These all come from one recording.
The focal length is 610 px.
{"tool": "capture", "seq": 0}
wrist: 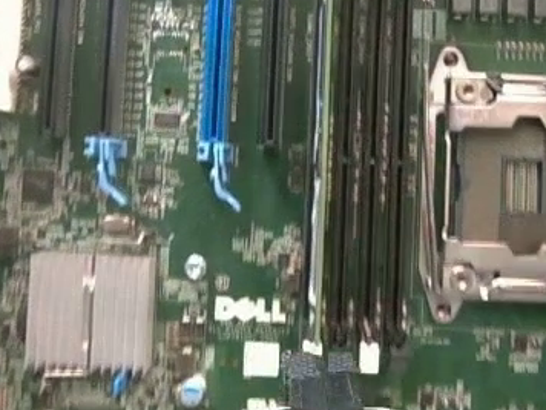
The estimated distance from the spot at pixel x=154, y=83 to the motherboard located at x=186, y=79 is 1.2 cm.
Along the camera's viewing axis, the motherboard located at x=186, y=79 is 22.9 cm out.
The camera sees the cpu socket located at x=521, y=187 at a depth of 22.4 cm.
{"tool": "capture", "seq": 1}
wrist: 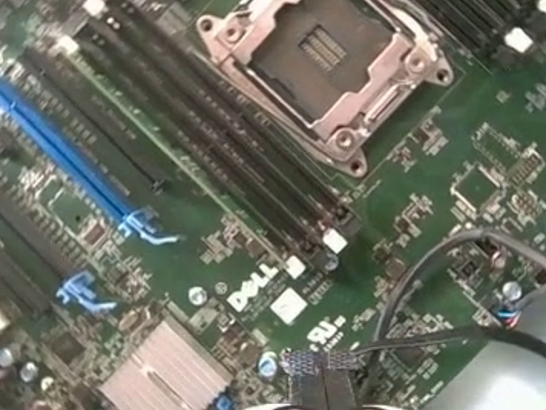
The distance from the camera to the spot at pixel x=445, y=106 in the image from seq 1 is 26.6 cm.
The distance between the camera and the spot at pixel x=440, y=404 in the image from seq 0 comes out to 23.1 cm.
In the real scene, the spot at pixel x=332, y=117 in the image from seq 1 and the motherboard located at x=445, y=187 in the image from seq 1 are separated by 6.0 cm, point to point.
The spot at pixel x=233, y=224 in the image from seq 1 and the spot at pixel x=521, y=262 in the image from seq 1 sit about 13.0 cm from each other.
